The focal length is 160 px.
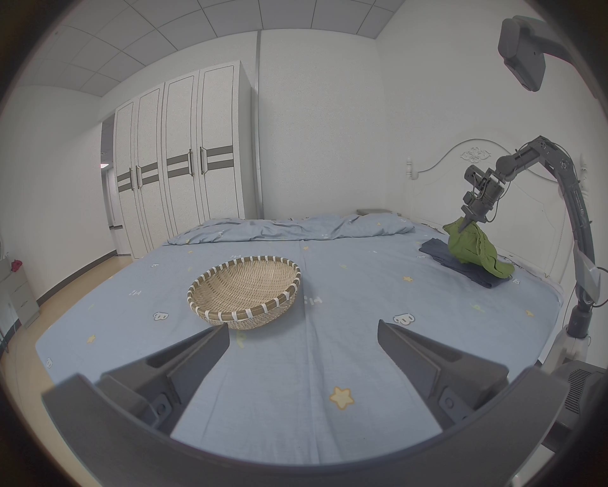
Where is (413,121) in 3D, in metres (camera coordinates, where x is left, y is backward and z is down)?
(-1.020, -1.137, -1.140)

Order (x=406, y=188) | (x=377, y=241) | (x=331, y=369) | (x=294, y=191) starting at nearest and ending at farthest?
(x=331, y=369) < (x=377, y=241) < (x=406, y=188) < (x=294, y=191)

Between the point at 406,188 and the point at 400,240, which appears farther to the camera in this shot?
the point at 406,188

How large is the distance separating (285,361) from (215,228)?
97.7 cm

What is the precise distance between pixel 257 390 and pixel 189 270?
55.1cm

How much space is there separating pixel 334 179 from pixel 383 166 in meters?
0.68

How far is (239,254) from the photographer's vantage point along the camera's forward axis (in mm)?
719

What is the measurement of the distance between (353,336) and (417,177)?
4.964 ft

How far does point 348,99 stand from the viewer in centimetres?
150.9

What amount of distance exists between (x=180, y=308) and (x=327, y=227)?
2.632 ft

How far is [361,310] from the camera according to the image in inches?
14.54

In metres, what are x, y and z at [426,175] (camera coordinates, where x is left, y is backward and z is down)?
(-1.016, -1.106, -0.561)

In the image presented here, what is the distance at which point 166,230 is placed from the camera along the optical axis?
1356 mm

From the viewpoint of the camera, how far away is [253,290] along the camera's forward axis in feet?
1.51

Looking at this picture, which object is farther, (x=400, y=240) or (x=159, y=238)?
(x=159, y=238)

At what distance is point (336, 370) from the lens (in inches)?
9.15

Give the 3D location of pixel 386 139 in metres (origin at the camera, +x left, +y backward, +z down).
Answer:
(-1.018, -1.701, -1.284)

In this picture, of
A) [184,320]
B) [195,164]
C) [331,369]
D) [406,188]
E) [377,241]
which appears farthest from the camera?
[406,188]

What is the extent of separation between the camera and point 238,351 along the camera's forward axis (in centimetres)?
26.5

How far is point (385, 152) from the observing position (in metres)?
1.76

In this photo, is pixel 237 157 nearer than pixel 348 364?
No

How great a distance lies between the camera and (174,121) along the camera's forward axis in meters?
1.03

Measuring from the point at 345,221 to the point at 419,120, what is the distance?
1216 millimetres
